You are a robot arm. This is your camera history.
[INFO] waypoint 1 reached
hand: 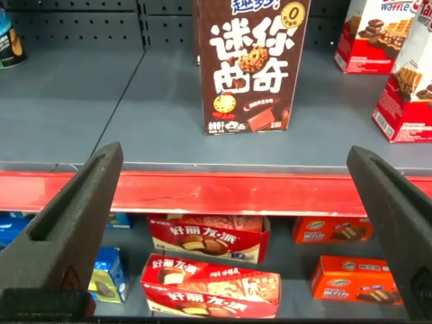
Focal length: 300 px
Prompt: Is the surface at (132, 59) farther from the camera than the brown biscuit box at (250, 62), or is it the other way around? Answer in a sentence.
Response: The surface at (132, 59) is more distant.

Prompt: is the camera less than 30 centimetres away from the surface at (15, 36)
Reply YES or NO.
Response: NO.

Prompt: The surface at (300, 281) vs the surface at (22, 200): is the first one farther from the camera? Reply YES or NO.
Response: YES.

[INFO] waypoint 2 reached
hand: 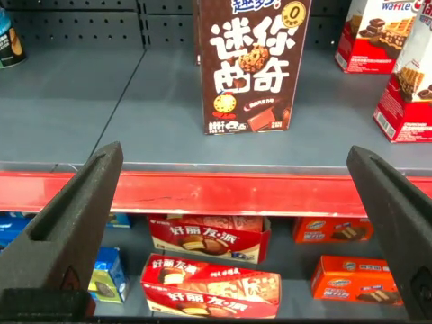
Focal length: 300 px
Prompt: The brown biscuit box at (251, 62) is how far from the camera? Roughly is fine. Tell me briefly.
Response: About 26 centimetres from the camera.

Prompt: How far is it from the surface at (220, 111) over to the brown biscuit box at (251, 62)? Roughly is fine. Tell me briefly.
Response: About 6 centimetres.

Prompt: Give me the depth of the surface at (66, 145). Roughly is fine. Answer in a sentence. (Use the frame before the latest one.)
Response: The camera is 29 centimetres from the surface at (66, 145).

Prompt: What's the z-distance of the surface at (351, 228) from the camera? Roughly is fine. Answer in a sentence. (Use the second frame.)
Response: I'd say 63 centimetres.

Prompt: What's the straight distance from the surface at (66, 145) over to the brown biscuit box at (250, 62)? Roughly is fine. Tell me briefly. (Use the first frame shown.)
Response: ~20 centimetres

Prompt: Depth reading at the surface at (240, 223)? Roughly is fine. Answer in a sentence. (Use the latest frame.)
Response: I'd estimate 57 centimetres.

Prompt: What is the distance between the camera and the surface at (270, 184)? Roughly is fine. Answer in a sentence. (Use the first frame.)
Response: I'd say 26 centimetres.

